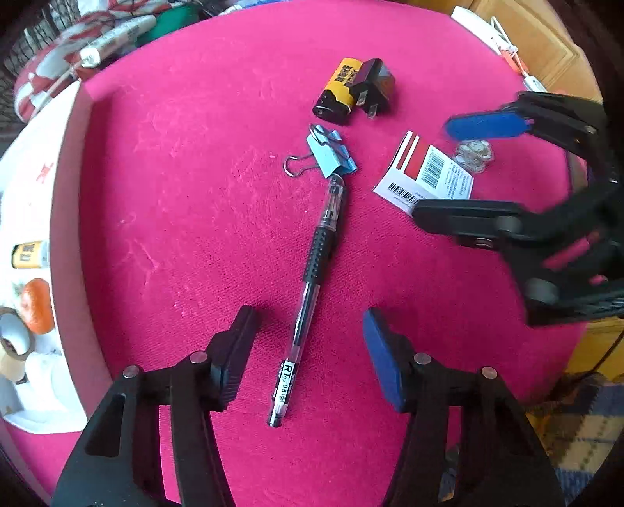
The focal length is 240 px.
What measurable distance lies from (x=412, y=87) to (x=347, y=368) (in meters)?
0.214

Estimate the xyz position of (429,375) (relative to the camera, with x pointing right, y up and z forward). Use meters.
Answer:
(0.039, -0.039, 0.064)

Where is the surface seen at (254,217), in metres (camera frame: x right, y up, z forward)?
(-0.027, 0.019, 0.114)

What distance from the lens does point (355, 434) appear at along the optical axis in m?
0.099

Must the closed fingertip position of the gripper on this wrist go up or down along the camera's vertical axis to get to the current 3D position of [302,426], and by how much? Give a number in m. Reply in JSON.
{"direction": "down", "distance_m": 0.050}

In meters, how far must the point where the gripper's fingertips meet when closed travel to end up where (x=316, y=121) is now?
0.117

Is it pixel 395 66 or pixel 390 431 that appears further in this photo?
pixel 395 66

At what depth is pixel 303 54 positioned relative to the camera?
146 millimetres

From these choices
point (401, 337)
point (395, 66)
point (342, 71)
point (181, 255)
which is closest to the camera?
point (401, 337)

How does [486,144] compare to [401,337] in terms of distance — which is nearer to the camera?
[401,337]

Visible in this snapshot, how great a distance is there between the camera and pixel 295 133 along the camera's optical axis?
12.7cm

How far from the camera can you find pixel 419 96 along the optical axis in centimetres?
15.2

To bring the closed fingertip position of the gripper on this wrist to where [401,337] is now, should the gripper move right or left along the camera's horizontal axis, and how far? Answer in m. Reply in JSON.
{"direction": "right", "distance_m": 0.036}

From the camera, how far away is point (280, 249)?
0.113 meters

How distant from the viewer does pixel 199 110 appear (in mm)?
123

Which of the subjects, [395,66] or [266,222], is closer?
[266,222]

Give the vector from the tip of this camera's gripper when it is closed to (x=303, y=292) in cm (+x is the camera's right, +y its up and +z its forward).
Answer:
(-0.2, 1.8, -2.1)

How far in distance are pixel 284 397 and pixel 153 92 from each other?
220 millimetres

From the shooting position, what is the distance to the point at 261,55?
0.141 m

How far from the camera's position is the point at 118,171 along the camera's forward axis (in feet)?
0.357

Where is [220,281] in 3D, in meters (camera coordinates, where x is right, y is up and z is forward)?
(-0.041, -0.012, 0.106)

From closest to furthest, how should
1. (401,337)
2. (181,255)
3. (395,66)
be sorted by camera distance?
(401,337), (181,255), (395,66)

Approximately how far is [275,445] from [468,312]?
0.434 feet

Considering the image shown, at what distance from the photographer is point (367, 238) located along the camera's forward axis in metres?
0.120

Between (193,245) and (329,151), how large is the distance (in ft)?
0.269

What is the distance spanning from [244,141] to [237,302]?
0.287ft

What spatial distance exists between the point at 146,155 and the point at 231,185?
6.5cm
